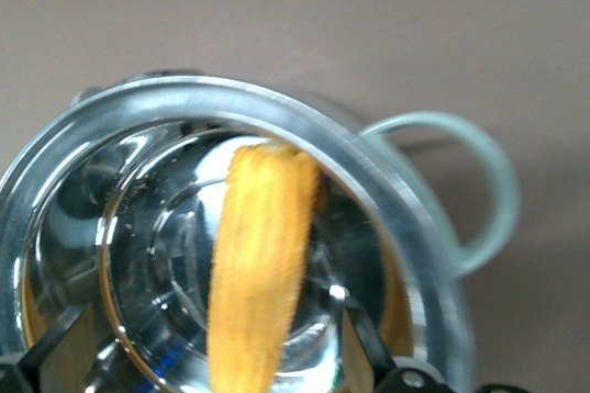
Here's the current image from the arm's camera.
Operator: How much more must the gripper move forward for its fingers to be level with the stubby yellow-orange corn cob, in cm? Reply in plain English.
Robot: Counting only the direction the gripper points, the stubby yellow-orange corn cob is ahead of the jaw tips by 5.5 cm.
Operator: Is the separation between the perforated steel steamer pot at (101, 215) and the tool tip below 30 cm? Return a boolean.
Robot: true
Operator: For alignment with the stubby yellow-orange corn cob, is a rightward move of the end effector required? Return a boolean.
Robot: true
